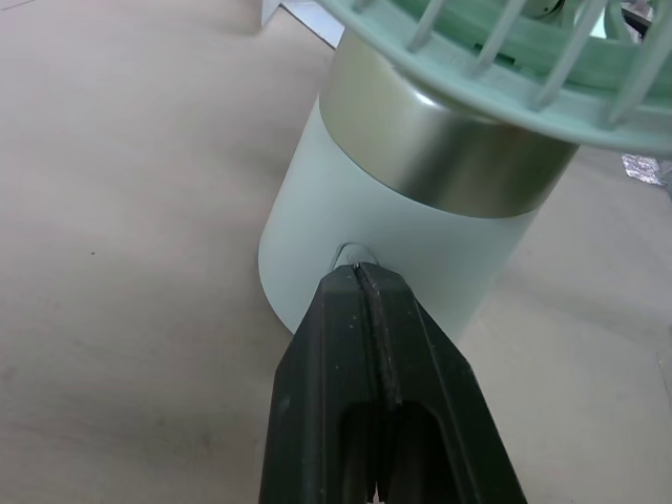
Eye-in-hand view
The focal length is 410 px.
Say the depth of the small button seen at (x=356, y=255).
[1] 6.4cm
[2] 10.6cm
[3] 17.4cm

2

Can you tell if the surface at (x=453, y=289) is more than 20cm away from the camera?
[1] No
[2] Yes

1

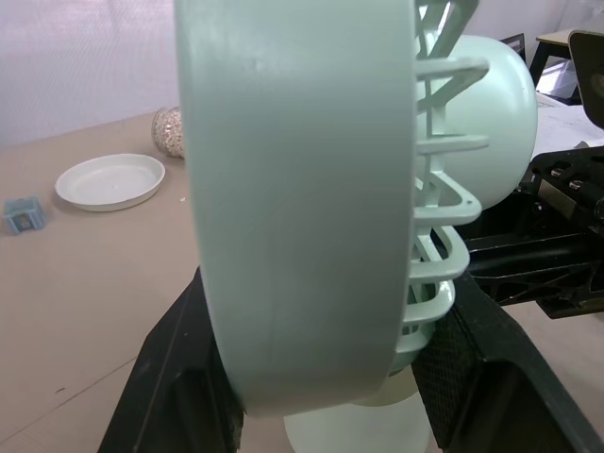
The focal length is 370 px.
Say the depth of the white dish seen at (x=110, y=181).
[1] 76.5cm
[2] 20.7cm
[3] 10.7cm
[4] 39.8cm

4

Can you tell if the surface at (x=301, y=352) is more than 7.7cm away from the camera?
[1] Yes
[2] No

2

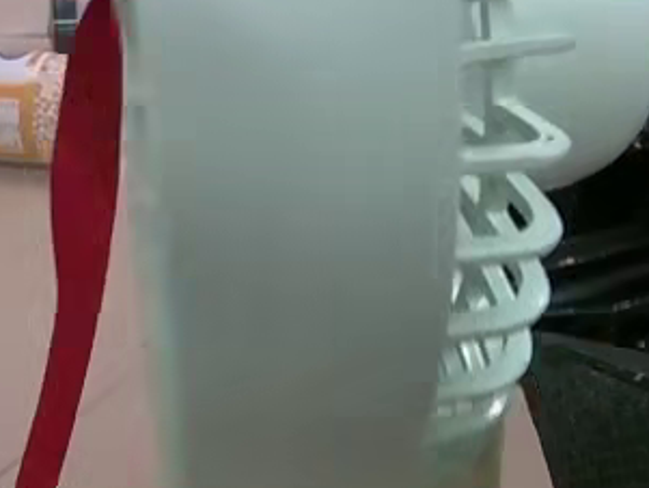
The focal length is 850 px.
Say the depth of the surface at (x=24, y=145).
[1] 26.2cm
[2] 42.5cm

2

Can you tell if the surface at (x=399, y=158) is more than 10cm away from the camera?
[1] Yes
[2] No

2

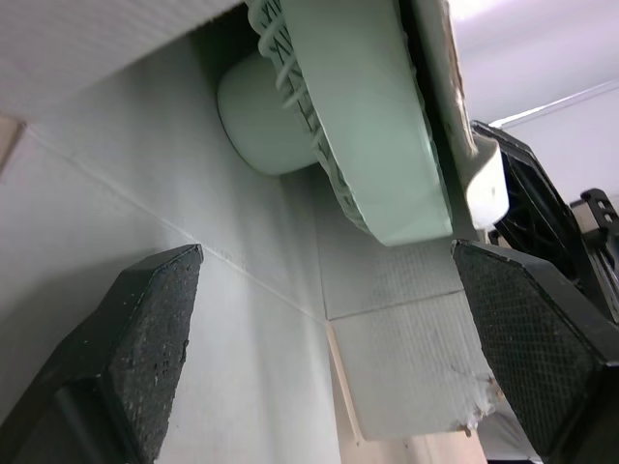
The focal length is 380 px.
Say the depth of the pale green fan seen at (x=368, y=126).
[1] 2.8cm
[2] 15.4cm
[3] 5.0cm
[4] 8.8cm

4

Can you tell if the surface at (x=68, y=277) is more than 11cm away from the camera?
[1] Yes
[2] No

2

